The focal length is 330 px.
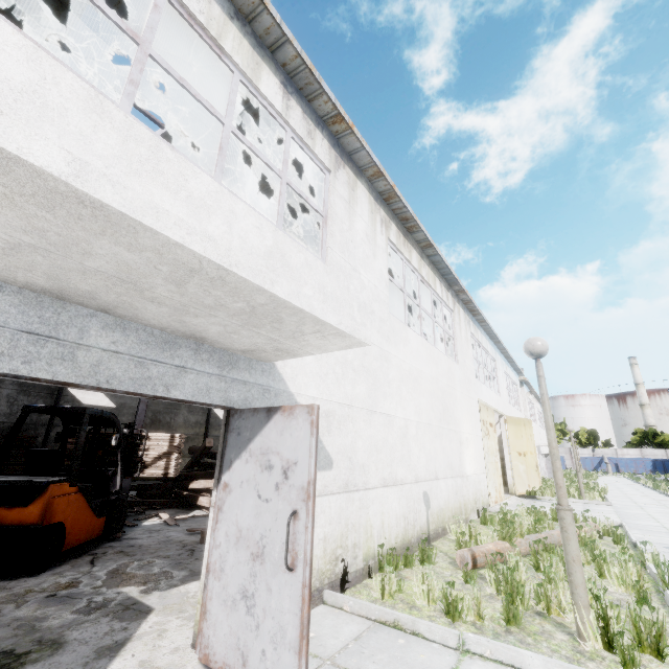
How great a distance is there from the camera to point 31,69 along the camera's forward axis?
266 cm

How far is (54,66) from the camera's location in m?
2.80

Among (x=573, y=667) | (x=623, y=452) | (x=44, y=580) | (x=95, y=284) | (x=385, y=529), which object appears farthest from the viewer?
(x=623, y=452)

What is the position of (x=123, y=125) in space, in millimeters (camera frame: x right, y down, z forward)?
(-2022, -2002, 3211)

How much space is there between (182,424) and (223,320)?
64.8ft

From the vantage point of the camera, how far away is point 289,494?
2.90 metres

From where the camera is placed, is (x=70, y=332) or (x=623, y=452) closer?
(x=70, y=332)

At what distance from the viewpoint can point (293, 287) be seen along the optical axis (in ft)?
8.31

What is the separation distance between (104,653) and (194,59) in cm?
804

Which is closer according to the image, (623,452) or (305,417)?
(305,417)

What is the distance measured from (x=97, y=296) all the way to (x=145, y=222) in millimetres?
1194

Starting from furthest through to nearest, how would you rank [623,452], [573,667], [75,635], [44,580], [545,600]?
[623,452]
[44,580]
[545,600]
[75,635]
[573,667]

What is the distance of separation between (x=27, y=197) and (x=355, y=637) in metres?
4.67

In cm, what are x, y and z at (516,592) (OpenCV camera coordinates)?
(243, 343, 446)

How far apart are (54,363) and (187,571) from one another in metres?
4.24

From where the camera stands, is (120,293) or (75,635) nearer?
(120,293)

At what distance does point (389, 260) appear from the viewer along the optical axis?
453 inches

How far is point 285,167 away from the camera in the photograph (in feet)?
17.7

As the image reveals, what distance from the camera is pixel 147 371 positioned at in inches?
119

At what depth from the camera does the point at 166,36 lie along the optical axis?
5406mm

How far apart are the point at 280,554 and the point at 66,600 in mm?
3289

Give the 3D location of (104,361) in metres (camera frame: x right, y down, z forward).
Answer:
(-1.89, 0.22, 2.74)

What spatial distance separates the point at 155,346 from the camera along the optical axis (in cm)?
311
